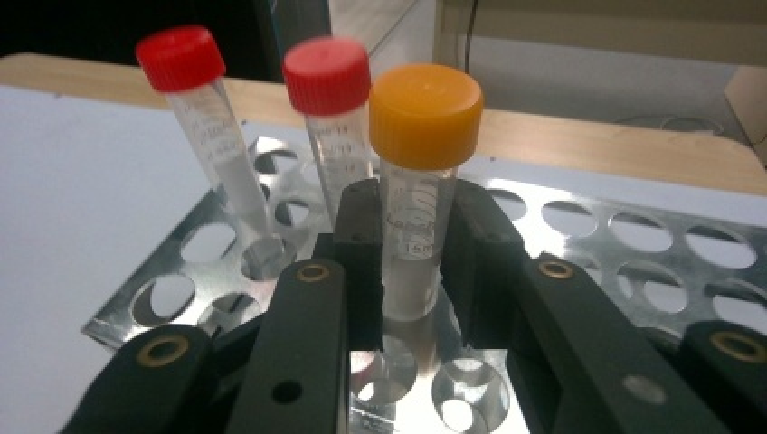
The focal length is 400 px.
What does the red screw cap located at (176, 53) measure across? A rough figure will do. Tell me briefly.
I'd put it at 2 centimeters.

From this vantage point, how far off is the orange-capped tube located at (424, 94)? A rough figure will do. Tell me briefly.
About 6 centimeters from the camera.

